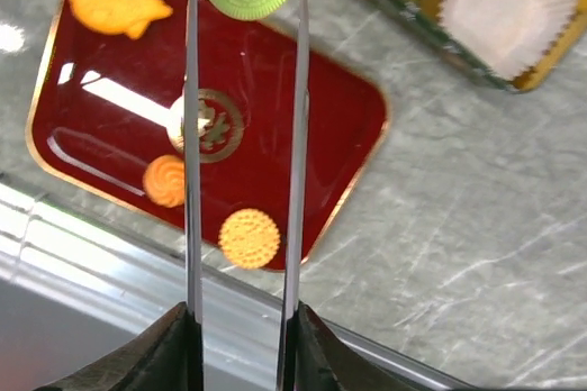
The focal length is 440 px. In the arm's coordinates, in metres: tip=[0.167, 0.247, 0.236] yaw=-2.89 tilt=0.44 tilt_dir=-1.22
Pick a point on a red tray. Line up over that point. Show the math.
Red tray: at (104, 118)
Spot straight below the gripper: (267, 163)
Offset right in the image ≈ -0.125 m
Offset up in the image ≈ 0.035 m
Image right, in the arm's axes = (cos(yaw), sin(yaw)) = (cos(-2.89), sin(-2.89)) = (-0.969, -0.249)
Image up, in the arm's axes = (-sin(yaw), cos(yaw)) = (0.249, -0.969)
Move = offset right * image right + offset up * image up = -0.125 * (-0.969, -0.249) + 0.035 * (0.249, -0.969) = (0.130, -0.003) m
Target = tip + move = (0.167, 0.247) + (0.130, -0.003) = (0.297, 0.244) m
Length of the move = sqrt(0.130^2 + (-0.003)^2) = 0.130 m
Lined up before the move (within 0.02 m)? 0.130 >= 0.02, so no
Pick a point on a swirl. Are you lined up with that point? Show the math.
Swirl: at (163, 182)
Spot straight below the gripper: (267, 163)
Offset right in the image ≈ -0.081 m
Offset up in the image ≈ -0.012 m
Image right, in the arm's axes = (cos(yaw), sin(yaw)) = (cos(-2.89), sin(-2.89)) = (-0.969, -0.249)
Image up, in the arm's axes = (-sin(yaw), cos(yaw)) = (0.249, -0.969)
Move = offset right * image right + offset up * image up = -0.081 * (-0.969, -0.249) + (-0.012) * (0.249, -0.969) = (0.076, 0.032) m
Target = tip + move = (0.167, 0.247) + (0.076, 0.032) = (0.243, 0.279) m
Length of the move = sqrt(0.076^2 + 0.032^2) = 0.082 m
Lined up (within 0.02 m)? 0.082 >= 0.02, so no
